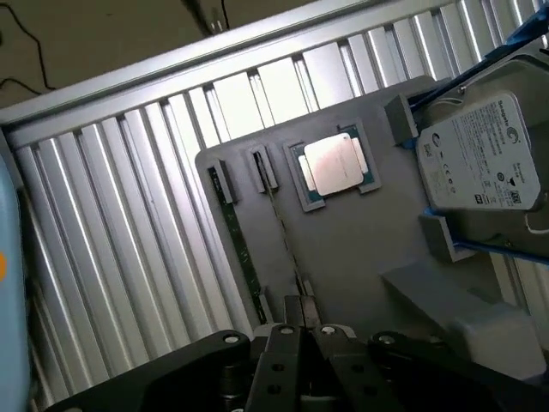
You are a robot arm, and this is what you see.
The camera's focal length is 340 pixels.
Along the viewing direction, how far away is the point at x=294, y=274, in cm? 27.9 centimetres
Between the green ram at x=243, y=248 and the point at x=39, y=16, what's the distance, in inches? 53.3 inches
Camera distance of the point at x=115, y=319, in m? 0.296 metres
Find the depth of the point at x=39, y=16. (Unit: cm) 114.1 centimetres
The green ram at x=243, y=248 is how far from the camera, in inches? 10.7 inches
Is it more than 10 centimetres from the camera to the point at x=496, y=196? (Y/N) Y
